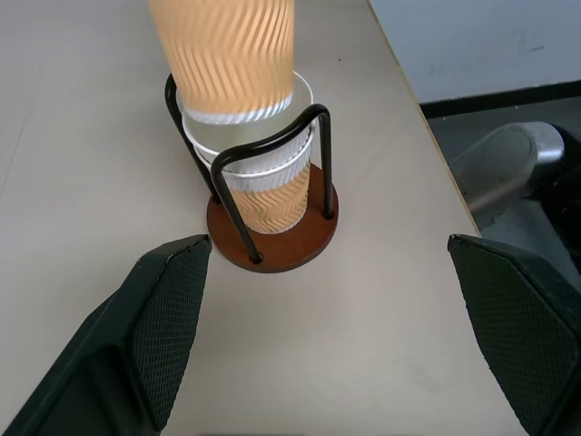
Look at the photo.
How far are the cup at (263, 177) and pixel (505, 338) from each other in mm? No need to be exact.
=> 152 millimeters.
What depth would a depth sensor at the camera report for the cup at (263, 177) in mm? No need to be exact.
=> 205 millimeters.
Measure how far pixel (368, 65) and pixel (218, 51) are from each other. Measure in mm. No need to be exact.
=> 273 millimeters.
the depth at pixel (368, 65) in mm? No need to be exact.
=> 373 millimeters.
